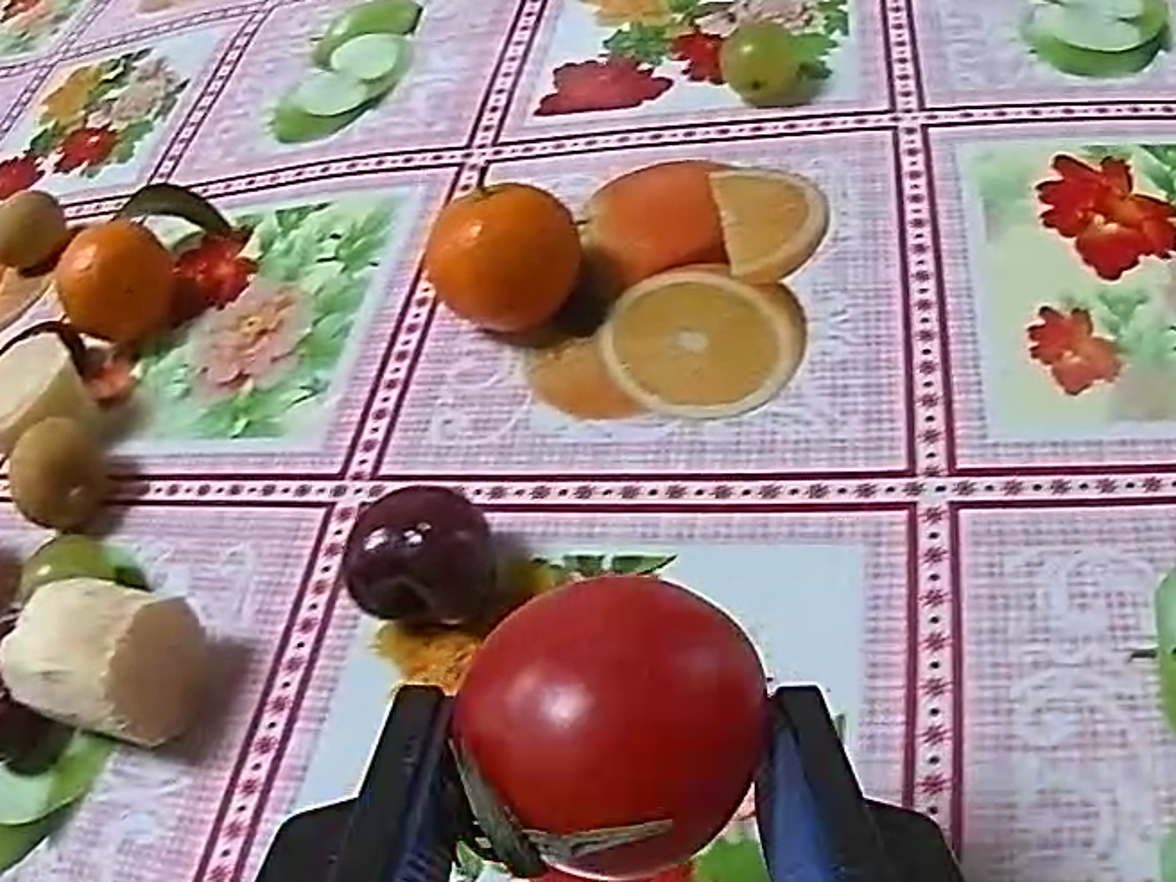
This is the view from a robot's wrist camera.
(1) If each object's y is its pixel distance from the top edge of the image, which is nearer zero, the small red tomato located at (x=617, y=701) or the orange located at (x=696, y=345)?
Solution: The orange
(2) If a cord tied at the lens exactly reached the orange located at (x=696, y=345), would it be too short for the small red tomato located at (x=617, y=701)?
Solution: No
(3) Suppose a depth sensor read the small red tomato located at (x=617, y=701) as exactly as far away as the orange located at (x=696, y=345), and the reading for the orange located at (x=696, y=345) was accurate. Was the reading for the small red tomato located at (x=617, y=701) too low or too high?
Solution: Too high
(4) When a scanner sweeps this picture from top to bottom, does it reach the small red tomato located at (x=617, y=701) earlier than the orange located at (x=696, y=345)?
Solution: No
